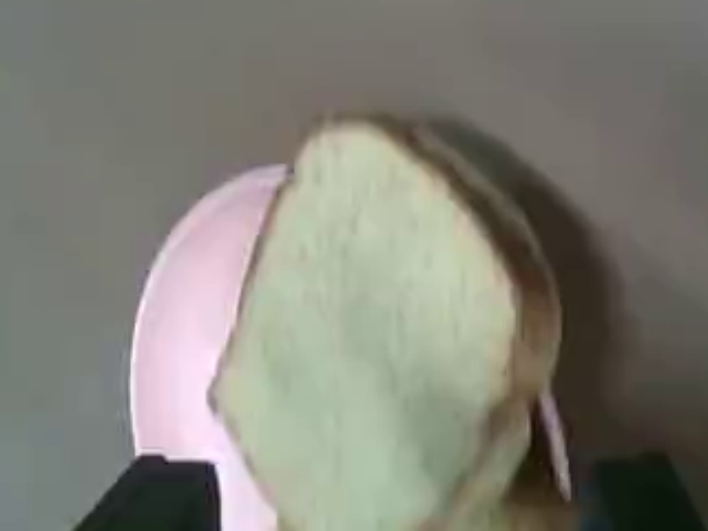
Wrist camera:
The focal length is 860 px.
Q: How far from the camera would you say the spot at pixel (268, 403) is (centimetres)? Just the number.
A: 29.2
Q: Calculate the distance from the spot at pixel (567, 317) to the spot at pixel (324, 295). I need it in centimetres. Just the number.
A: 7.6
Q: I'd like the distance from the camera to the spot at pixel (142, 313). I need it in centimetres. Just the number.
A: 35.7
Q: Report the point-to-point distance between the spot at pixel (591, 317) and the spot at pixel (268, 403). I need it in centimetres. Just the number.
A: 11.0
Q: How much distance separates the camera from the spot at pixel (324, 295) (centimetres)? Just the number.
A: 26.3
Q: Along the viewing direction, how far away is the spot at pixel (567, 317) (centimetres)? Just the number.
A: 26.7
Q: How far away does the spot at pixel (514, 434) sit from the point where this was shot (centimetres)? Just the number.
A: 22.9
